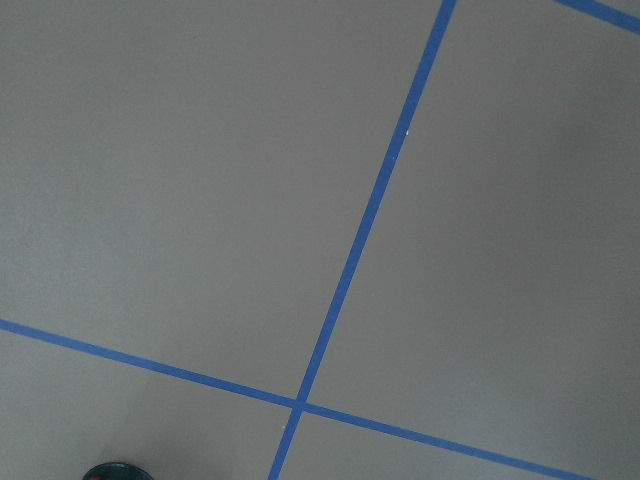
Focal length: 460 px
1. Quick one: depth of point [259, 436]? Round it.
46 centimeters
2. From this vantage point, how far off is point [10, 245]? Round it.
40 centimeters
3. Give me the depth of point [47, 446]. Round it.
46 centimeters
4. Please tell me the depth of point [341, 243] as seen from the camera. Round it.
40 centimeters
